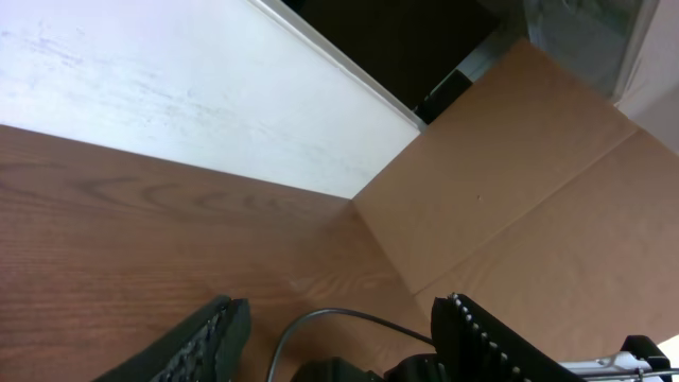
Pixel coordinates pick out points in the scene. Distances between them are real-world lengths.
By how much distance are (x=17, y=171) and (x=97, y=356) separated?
0.28m

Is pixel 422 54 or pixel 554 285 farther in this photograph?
pixel 422 54

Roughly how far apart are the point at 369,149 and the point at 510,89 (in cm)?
45.9

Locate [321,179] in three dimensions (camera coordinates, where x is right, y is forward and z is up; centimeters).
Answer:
(-6.3, 108.1, 3.6)

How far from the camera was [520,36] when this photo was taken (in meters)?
1.08

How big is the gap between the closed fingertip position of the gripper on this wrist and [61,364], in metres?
0.42

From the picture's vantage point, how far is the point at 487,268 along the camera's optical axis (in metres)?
1.02

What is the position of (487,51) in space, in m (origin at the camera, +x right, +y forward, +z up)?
(0.494, 1.167, 0.476)

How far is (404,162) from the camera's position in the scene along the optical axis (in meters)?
1.20

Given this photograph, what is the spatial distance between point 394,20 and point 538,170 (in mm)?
615

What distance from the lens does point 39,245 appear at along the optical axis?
0.42m

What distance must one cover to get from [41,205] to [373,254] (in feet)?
2.83

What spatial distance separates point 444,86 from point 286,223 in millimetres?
749

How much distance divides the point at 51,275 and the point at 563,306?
42.83 inches

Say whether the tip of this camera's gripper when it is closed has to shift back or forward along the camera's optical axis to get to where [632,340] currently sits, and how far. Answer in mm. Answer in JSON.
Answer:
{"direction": "forward", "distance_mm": 261}

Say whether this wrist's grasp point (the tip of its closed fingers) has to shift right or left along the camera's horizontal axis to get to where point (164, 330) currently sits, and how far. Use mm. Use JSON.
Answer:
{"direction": "left", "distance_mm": 239}

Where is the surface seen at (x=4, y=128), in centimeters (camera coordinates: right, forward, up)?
(-48.6, 49.2, 9.0)

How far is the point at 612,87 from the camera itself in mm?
1924

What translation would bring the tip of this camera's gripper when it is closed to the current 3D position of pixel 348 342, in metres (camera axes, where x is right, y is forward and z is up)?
(0.014, 0.639, -0.289)

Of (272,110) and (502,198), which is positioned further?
(502,198)

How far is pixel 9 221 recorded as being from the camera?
416 millimetres

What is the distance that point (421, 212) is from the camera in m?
1.15

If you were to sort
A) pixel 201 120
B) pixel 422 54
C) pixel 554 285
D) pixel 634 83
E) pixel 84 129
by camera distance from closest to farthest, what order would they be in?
pixel 84 129
pixel 201 120
pixel 554 285
pixel 422 54
pixel 634 83

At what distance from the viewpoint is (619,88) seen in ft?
6.12

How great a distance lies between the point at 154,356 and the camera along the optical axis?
6.1 cm

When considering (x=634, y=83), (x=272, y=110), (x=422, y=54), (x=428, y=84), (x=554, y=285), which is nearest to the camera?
(x=272, y=110)

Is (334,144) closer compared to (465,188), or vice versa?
(334,144)
